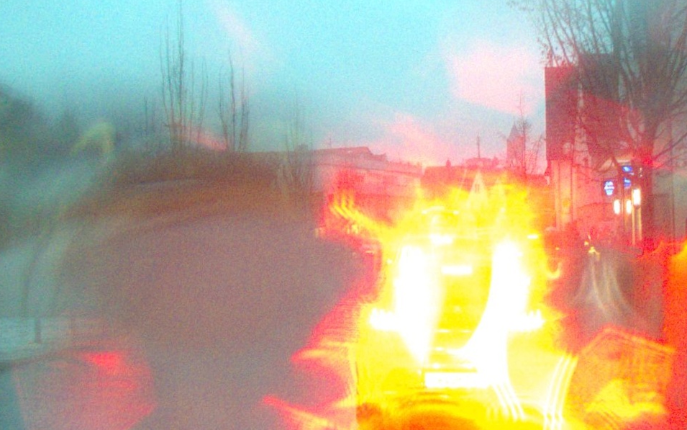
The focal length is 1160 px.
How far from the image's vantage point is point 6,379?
13855 millimetres

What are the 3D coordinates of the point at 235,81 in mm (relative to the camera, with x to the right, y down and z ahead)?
(-3285, -3911, 36388)

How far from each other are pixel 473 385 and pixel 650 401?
9.37 feet

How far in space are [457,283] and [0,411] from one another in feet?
15.1

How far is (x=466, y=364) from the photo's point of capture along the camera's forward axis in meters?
9.27

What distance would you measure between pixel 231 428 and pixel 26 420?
1.96 metres

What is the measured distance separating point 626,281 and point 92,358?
20.9 meters

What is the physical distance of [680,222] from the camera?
2820 cm

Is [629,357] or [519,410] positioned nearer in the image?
[519,410]

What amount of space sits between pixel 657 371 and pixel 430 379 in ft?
14.9

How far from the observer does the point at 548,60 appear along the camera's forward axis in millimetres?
15111

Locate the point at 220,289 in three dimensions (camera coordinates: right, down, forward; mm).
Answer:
(-2970, 1744, 28648)

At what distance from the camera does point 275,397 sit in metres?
12.0

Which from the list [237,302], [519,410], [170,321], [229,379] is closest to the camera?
[519,410]

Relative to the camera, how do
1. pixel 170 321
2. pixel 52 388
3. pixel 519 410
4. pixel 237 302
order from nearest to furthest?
1. pixel 519 410
2. pixel 52 388
3. pixel 170 321
4. pixel 237 302

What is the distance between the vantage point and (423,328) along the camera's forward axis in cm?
941

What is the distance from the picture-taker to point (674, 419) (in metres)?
9.94

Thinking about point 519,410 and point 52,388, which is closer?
point 519,410

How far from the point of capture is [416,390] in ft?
30.4

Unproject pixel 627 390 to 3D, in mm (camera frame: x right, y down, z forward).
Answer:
(3054, 1792, 12259)

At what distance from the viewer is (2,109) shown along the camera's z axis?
2527 inches

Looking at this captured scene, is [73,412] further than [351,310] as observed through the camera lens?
Yes

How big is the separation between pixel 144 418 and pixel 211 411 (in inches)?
26.7
